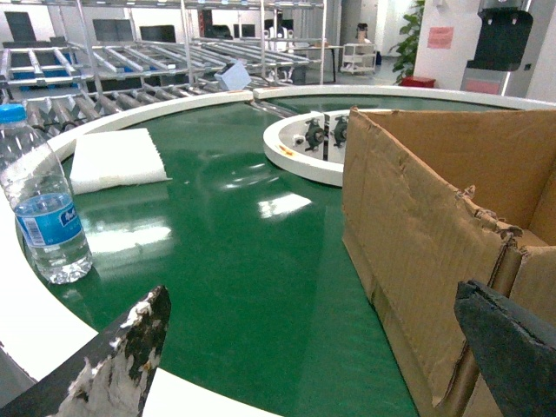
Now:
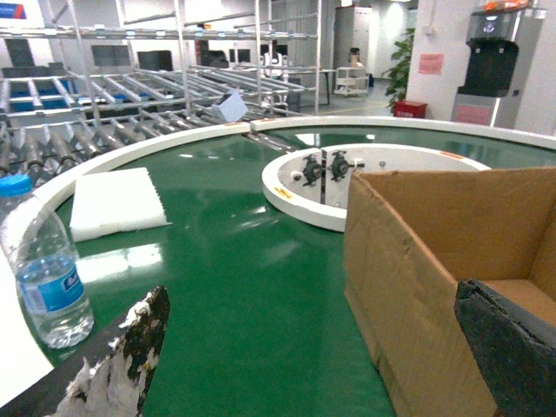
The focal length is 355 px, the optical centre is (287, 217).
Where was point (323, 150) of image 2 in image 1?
[326, 115]
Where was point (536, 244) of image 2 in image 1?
[538, 192]
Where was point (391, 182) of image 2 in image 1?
[391, 122]
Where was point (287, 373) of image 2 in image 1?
[282, 307]
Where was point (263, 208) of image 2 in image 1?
[264, 166]
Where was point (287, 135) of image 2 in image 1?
[290, 104]
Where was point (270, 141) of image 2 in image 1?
[273, 108]
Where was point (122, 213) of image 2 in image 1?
[122, 167]
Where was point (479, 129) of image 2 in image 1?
[487, 98]
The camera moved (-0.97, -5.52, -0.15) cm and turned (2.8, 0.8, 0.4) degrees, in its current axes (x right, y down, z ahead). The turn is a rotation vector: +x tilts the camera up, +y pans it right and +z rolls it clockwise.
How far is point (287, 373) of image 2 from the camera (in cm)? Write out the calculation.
Match in image 1: (282, 307)
Lens distortion: small
Corrected for the turn = (282, 307) rotated by (-2.8, -0.8, -0.4) degrees = (278, 326)
Parallax in y = 326 - 373 = -47 px
Pixels from centre = 326 - 217 = 109 px
Depth = (focal length · move down - pixels from centre · move ahead) / parallax = (355 · (-5.52) - 109 · (-0.15)) / (-47) = (-1959.6 - (-16.35)) / (-47) = -1943.25 / (-47) = 41.3 cm
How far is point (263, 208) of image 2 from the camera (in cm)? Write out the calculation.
Match in image 1: (264, 166)
Lens distortion: small
Corrected for the turn = (264, 166) rotated by (-2.8, -0.8, -0.4) degrees = (259, 184)
Parallax in y = 184 - 208 = -24 px
Pixels from centre = 184 - 217 = -33 px
Depth = (focal length · move down - pixels from centre · move ahead) / parallax = (355 · (-5.52) - (-33) · (-0.15)) / (-24) = (-1959.6 - 4.95) / (-24) = -1964.55 / (-24) = 81.9 cm
